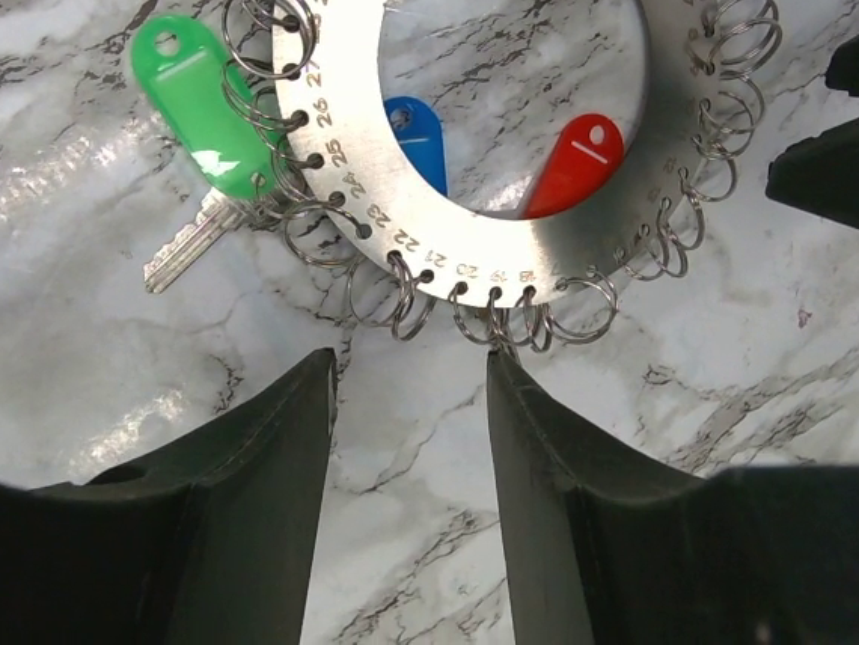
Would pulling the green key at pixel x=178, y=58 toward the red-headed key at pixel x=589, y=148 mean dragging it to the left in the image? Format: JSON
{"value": "no"}
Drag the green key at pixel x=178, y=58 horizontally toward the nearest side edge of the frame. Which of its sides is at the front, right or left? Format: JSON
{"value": "left"}
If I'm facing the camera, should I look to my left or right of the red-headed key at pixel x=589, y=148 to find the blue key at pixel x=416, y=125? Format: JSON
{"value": "right"}
